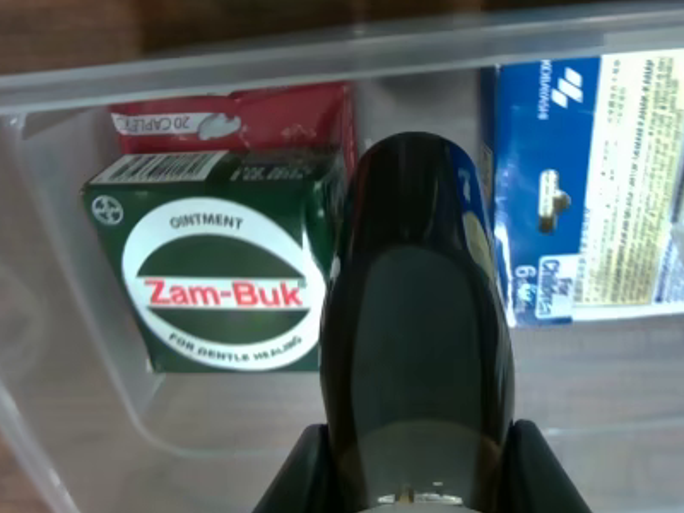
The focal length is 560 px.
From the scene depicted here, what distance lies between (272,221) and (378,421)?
6.3 cm

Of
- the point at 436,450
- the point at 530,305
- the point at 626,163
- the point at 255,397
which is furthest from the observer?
the point at 255,397

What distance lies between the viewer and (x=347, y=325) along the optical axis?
0.300 ft

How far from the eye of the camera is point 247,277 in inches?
5.48

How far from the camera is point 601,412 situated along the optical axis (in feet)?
0.818

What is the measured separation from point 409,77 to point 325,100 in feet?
0.137

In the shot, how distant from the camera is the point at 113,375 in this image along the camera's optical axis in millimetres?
260

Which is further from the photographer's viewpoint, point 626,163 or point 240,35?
point 240,35

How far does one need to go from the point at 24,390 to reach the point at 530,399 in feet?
0.760

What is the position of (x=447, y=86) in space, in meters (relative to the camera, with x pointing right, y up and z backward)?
(0.035, 0.056, -0.179)

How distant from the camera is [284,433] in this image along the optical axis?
0.270 meters

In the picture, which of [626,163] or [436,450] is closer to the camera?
[436,450]

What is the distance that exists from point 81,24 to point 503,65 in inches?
5.30

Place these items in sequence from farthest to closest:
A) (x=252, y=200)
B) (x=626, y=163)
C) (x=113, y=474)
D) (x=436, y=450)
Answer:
(x=113, y=474) > (x=626, y=163) > (x=252, y=200) > (x=436, y=450)

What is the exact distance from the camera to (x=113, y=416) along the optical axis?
0.273 meters

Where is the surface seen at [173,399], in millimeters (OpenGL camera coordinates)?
(-76, -66, -264)

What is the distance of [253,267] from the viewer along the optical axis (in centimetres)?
13.7

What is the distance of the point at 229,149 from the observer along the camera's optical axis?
0.497ft

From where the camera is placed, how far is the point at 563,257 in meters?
0.168

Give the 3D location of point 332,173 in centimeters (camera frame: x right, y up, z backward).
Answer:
(-0.2, 2.0, -13.8)

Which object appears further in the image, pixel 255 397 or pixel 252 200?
pixel 255 397

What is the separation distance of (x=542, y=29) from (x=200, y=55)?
109mm
